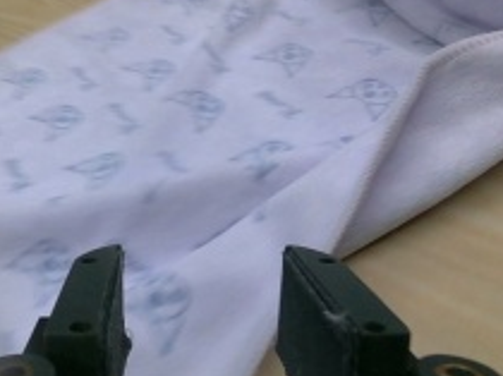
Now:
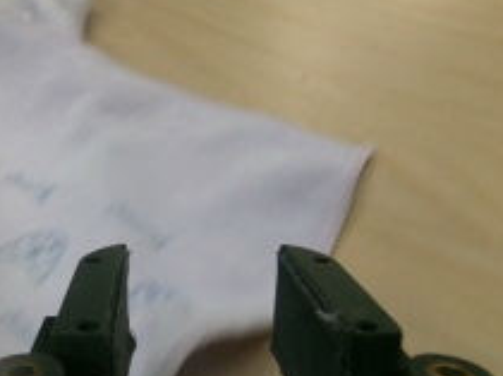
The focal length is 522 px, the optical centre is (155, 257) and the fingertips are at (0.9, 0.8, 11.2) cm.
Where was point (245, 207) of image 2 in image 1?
[263, 208]
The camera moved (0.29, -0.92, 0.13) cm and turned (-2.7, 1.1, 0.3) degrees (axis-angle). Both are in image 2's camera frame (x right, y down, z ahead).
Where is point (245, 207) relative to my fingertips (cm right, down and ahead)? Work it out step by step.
Same point in image 1: (263, 208)
Lens distortion: small
Corrected for the turn = (263, 208) rotated by (2.7, -1.1, -0.3) degrees = (253, 183)
Parallax in y = 183 - 207 = -24 px
Pixels from centre = 183 - 257 = -74 px
Depth = (focal length * move down - pixels from centre * move ahead) / parallax = (522 * (-0.92) - (-74) * 0.13) / (-24) = (-480.24 - (-9.62)) / (-24) = -470.62 / (-24) = 19.6 cm
Right of the camera = (x - centre x) * depth / focal length = (245 - 155) * 19.6 / 522 = 3.4 cm
Down from the camera = (y - centre y) * depth / focal length = (207 - 257) * 19.6 / 522 = -1.9 cm
From the fingertips = (right, down, depth) - fingertips = (3.4, -1.9, 19.6) - (0.9, 0.8, 11.2) = (2.5, -2.7, 8.4) cm
Would the fingertips close on that exact spot? no
